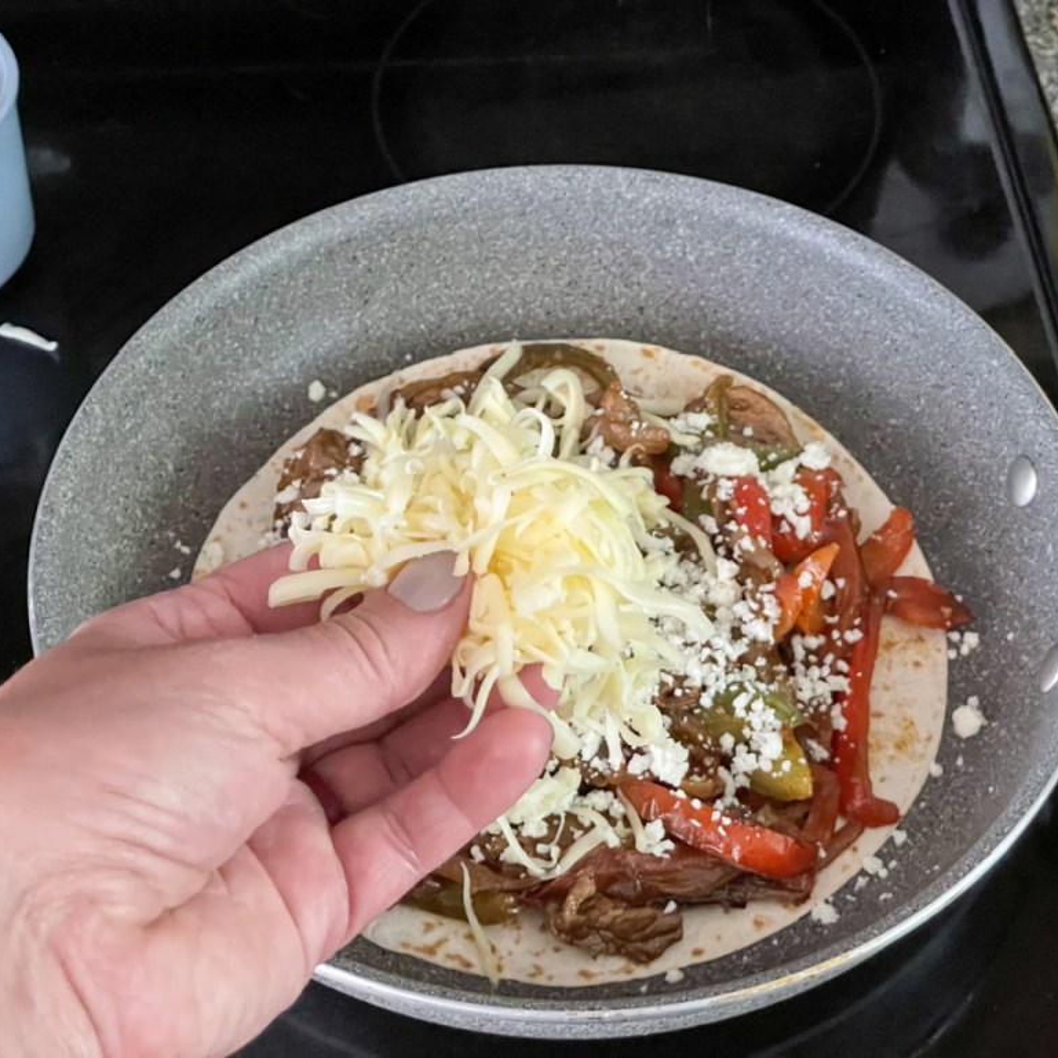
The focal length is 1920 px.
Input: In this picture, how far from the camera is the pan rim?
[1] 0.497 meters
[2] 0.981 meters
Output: 1
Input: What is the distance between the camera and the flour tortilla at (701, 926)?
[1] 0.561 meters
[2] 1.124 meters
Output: 1
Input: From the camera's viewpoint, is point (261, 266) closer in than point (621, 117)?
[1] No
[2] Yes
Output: 2
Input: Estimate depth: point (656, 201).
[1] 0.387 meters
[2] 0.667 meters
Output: 2
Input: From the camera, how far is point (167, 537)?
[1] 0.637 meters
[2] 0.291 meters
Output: 1
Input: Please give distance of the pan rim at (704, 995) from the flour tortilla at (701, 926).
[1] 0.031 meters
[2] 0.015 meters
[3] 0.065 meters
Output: 3
